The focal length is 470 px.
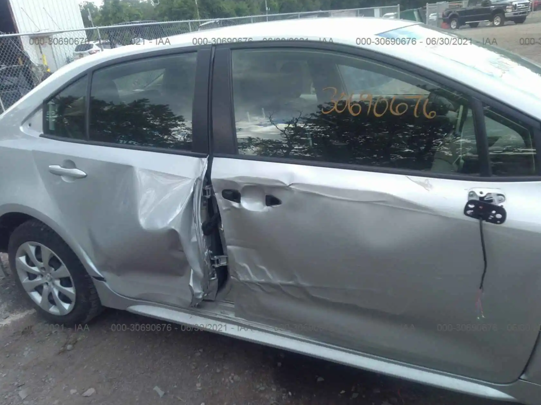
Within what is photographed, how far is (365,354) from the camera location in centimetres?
210

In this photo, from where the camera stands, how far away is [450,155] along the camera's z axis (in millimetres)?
1863

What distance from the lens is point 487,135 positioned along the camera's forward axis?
69.9 inches

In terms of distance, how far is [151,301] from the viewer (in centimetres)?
263

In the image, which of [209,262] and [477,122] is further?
[209,262]

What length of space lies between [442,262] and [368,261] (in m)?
0.28

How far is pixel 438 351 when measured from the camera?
1923 millimetres

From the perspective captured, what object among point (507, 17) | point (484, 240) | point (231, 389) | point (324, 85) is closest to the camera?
point (484, 240)

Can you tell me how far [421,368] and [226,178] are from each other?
1176mm

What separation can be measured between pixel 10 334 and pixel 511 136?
3122mm

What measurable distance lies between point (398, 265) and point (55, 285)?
2.17 metres

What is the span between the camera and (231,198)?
2156 mm

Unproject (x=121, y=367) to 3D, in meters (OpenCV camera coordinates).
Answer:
(-0.87, 0.96, 2.72)

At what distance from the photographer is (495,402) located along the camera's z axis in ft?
7.53

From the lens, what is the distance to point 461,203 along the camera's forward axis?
174 centimetres

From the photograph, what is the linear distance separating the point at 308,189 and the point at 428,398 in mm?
1265

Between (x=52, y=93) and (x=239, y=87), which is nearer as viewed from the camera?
(x=239, y=87)

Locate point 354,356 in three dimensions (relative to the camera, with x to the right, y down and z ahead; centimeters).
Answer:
(38, 69, 211)

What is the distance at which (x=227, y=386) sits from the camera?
2500 mm

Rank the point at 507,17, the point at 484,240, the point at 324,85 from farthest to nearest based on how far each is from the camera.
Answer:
the point at 507,17, the point at 324,85, the point at 484,240

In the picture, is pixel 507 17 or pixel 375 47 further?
pixel 507 17

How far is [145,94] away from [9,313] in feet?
6.39

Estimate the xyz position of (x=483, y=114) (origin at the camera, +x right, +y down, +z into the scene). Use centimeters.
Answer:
(80, -33, 177)
